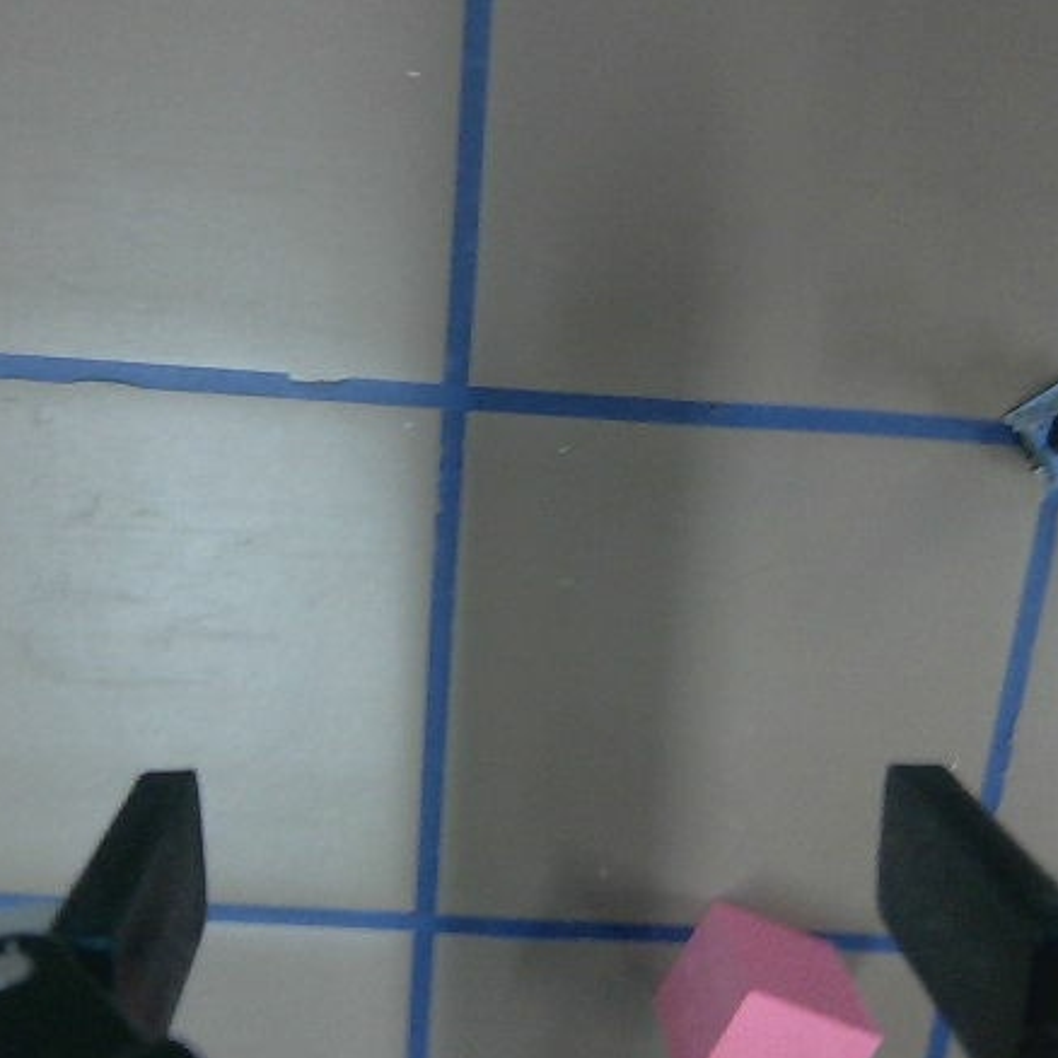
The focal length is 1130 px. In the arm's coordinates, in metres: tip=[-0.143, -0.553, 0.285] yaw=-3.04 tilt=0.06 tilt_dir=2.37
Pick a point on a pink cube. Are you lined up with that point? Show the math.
Pink cube: pixel (764, 1018)
Spot straight below the gripper: (476, 427)
Gap right in the image ~ 0.109 m
Gap up in the image ~ -0.229 m
Image right, in the arm's axes = (cos(yaw), sin(yaw)) = (cos(-3.04), sin(-3.04)) = (-0.995, -0.101)
Image up, in the arm's axes = (-sin(yaw), cos(yaw)) = (0.101, -0.995)
Move = gap right * image right + gap up * image up = 0.109 * (-0.995, -0.101) + (-0.229) * (0.101, -0.995) = (-0.132, 0.217) m
Target = tip + move = (-0.143, -0.553) + (-0.132, 0.217) = (-0.275, -0.336) m
Length of the move = sqrt((-0.132)**2 + 0.217**2) = 0.254 m
Lined up (within 0.02 m)? 0.254 >= 0.02, so no
